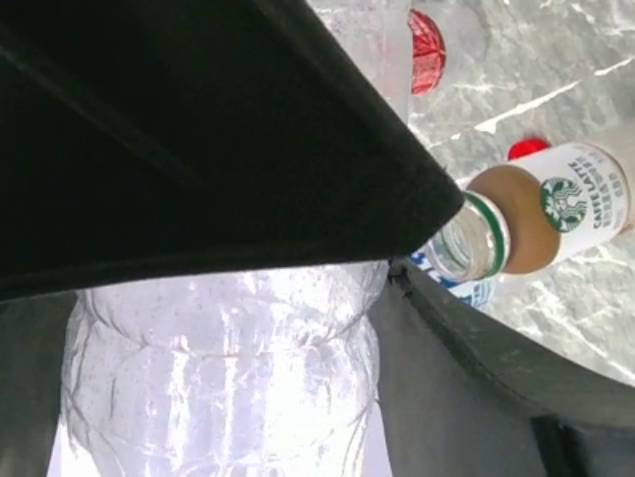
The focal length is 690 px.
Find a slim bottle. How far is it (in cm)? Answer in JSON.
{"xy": [555, 200], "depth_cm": 30.3}
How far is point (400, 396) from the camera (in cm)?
12.1
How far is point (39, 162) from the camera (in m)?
0.073
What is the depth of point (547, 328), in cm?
50.1
